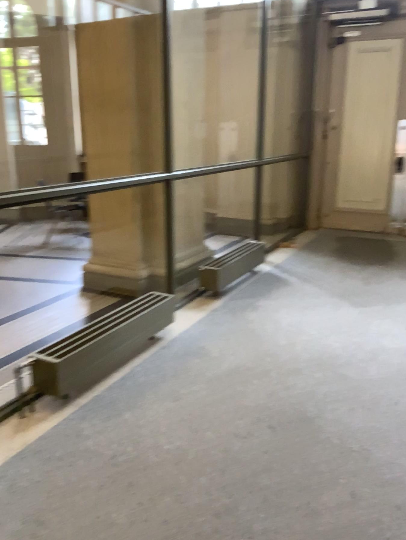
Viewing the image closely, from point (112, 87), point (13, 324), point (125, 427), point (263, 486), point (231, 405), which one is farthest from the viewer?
point (112, 87)

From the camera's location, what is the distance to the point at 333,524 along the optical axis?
1.88 metres

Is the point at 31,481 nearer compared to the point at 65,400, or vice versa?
the point at 31,481

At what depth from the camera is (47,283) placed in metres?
4.83

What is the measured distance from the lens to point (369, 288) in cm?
465

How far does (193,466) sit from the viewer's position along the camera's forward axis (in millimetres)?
2209

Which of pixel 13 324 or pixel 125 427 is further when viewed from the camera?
pixel 13 324

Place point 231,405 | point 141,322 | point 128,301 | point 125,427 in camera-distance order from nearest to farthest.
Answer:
point 125,427 < point 231,405 < point 141,322 < point 128,301

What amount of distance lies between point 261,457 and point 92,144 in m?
3.20

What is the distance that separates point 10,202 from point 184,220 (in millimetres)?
2600

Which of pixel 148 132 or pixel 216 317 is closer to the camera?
pixel 216 317

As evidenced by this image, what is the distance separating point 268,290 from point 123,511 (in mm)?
2945

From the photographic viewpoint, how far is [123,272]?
15.1 feet

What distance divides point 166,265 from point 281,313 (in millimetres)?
1245

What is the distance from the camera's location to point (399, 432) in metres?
2.45

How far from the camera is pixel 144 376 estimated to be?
9.89 ft

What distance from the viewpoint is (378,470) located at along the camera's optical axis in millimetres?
2175

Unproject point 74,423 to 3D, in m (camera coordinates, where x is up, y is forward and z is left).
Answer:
(-0.80, 2.54, 0.67)

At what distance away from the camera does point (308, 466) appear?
2.20 m

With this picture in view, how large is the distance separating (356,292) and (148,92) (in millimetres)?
2633

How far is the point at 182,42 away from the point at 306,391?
11.1ft

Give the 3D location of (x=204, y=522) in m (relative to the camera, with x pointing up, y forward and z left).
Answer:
(-0.98, 1.89, -0.01)

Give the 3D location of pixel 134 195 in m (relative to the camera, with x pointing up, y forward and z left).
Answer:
(0.69, 4.50, 0.63)
